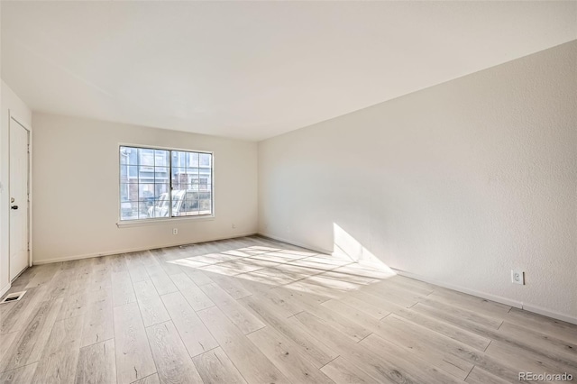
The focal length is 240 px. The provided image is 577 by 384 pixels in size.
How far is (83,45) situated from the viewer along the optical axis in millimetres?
1990

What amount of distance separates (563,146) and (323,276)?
273 cm

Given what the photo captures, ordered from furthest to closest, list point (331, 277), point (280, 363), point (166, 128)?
point (166, 128) > point (331, 277) > point (280, 363)

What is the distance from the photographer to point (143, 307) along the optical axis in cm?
235

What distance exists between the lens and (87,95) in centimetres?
300

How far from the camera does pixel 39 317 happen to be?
2.16 m

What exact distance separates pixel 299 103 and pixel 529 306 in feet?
11.1

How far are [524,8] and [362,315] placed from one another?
2.68m

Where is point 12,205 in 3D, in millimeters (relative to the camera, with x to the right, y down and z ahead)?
(-3462, 175, 2955)

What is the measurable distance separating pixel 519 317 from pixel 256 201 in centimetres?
499

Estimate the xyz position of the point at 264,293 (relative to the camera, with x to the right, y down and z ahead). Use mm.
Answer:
(-272, 1156, 2688)

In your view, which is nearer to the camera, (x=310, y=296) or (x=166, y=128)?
(x=310, y=296)

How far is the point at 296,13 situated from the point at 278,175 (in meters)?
3.86

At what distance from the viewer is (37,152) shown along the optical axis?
3668 mm

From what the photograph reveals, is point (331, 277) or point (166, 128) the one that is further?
point (166, 128)

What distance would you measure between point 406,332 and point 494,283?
1278mm

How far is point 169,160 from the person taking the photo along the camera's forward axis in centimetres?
487

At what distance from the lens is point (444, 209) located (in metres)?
2.79

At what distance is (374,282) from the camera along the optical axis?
3.00m

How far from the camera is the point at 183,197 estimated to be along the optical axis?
5.09 m

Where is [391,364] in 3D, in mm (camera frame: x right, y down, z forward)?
(695, 1162, 1588)

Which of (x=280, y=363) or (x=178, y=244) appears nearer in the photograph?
(x=280, y=363)

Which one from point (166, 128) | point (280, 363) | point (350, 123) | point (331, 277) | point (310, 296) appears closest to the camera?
point (280, 363)
